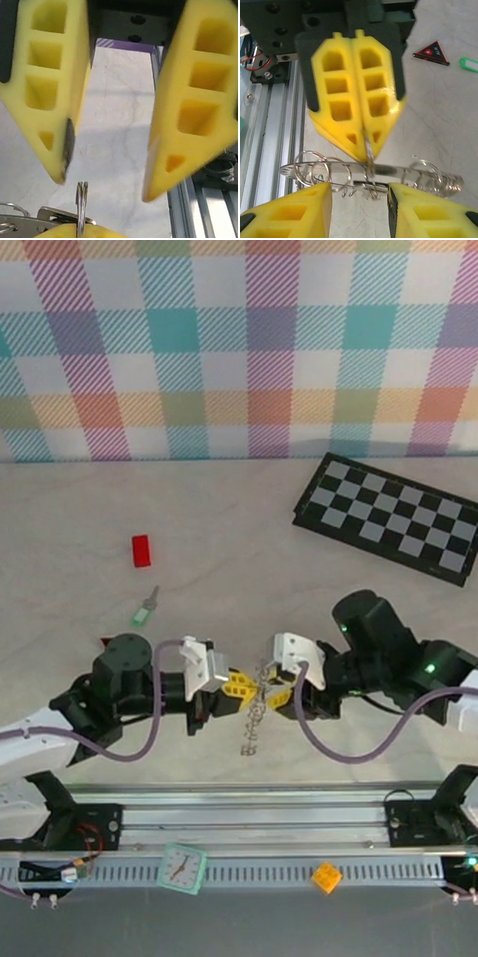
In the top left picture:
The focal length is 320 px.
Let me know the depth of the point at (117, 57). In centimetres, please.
About 59.5cm

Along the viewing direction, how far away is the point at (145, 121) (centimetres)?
About 44.4cm

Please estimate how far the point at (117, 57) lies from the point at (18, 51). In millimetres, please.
About 510mm

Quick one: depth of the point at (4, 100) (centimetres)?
About 9.5cm

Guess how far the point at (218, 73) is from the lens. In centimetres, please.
About 9.7cm

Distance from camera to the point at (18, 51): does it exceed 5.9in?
No

